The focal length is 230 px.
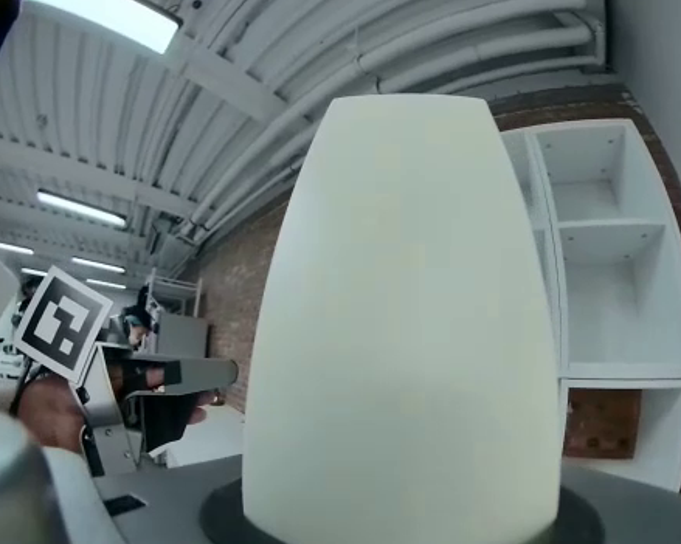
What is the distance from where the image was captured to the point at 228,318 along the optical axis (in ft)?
7.203

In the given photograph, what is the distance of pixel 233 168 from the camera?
1.792 m

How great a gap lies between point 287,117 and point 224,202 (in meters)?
1.280

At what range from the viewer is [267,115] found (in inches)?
63.07

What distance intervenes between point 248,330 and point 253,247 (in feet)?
2.507

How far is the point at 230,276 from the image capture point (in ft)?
7.929

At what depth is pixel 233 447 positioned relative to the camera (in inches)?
40.55

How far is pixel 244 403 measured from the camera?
166.4 centimetres

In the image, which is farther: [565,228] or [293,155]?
[293,155]

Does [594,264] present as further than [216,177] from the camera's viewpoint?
No

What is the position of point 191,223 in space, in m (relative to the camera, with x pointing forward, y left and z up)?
(2.681, 1.738, 0.593)

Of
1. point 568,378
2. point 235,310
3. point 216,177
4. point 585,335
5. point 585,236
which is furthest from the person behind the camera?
point 216,177

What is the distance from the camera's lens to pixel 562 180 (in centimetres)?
56.3

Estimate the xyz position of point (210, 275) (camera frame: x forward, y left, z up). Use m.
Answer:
(2.978, 1.667, 0.001)

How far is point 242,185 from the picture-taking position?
2.004m

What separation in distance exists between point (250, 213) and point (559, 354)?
8.897 ft

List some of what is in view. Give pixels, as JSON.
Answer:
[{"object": "panel", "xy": [402, 340]}]

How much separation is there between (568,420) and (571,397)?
0.073 meters
